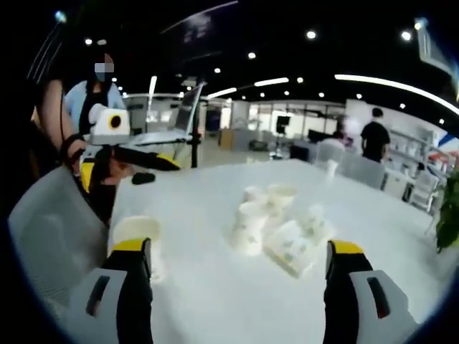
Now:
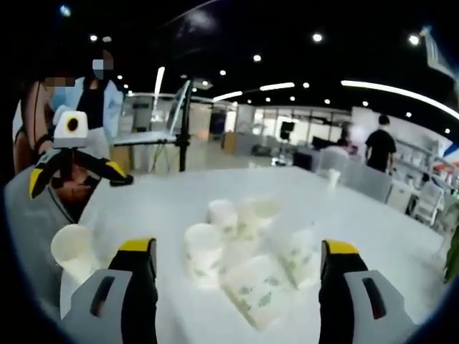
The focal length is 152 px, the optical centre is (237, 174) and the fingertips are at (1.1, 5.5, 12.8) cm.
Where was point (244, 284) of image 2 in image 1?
[285, 240]
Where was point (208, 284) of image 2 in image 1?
[253, 249]
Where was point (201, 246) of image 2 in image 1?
[254, 216]
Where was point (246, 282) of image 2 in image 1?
[285, 239]
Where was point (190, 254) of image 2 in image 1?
[245, 225]
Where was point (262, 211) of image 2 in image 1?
[284, 192]
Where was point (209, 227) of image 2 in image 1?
[253, 204]
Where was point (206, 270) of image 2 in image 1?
[255, 236]
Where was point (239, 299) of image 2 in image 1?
[280, 254]
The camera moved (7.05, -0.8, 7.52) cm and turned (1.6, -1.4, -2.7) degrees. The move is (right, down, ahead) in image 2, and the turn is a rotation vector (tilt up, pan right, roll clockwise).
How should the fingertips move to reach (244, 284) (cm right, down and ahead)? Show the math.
Same point in image 1: (285, 240)
Lens distortion: too large to triangulate
Estimated depth ≈ 13.9 cm
Right of the camera ≈ 0.9 cm
Down from the camera ≈ 12.5 cm
From the fingertips = (right, down, depth) − fingertips = (0.9, 12.5, 13.9) − (1.1, 5.5, 12.8) = (-0.2, 7.0, 1.1) cm
Would the fingertips close on that exact spot? no
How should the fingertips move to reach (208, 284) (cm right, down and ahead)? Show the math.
Same point in image 1: (253, 249)
Lens distortion: too large to triangulate
Estimated depth ≈ 17.0 cm
Right of the camera ≈ -4.1 cm
Down from the camera ≈ 15.4 cm
From the fingertips = (right, down, depth) − fingertips = (-4.1, 15.4, 17.0) − (1.1, 5.5, 12.8) = (-5.2, 9.9, 4.2) cm
Would the fingertips close on that exact spot? no
